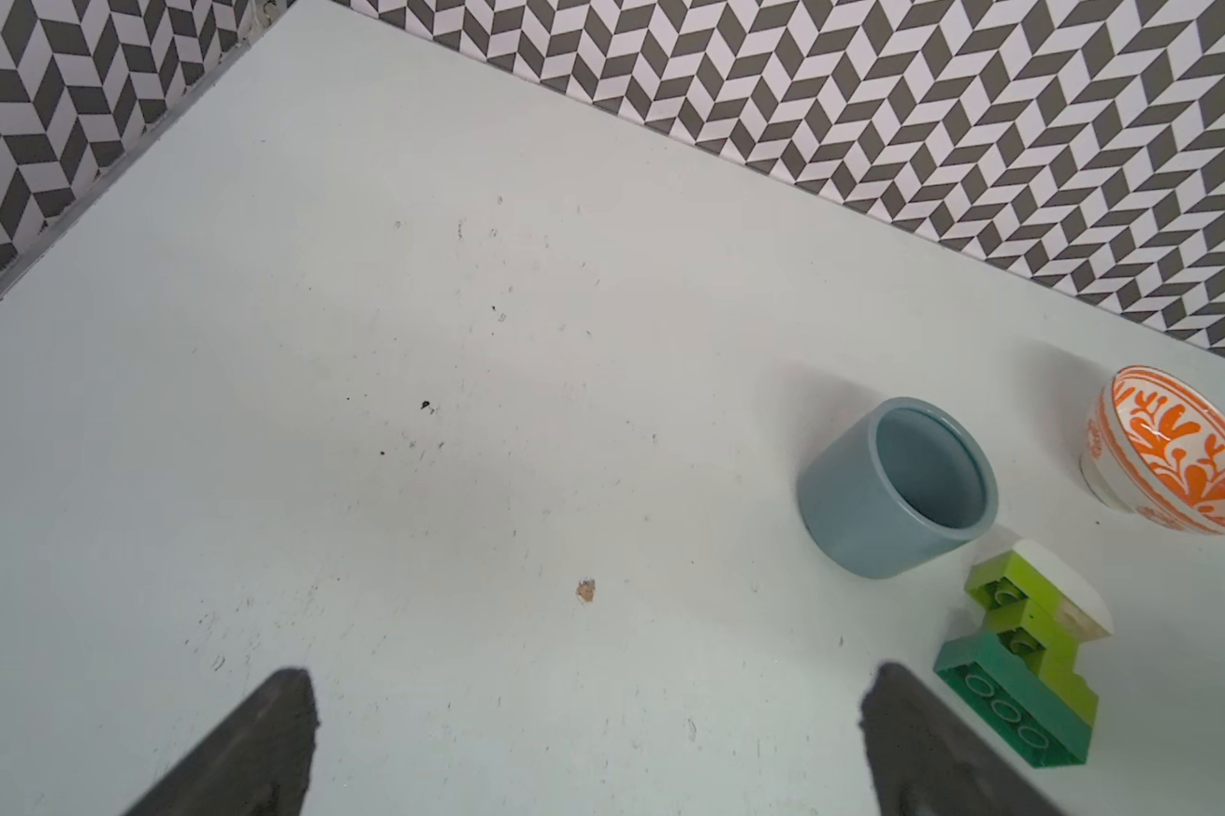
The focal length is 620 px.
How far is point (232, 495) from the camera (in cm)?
30.4
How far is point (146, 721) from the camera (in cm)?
25.0
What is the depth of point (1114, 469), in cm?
42.0
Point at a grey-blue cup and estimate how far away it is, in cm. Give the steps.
Pixel: (868, 495)
Edge pixels: (826, 553), (971, 437)
Span in the image = √((971 − 826)² + (553 − 437)²) = 186 px
True span ≈ 9.9 cm
Depth = focal length × true span ÷ span in the image = 620 × 9.9 ÷ 186 = 33.0 cm
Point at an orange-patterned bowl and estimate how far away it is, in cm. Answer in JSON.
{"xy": [1198, 476], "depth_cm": 44.5}
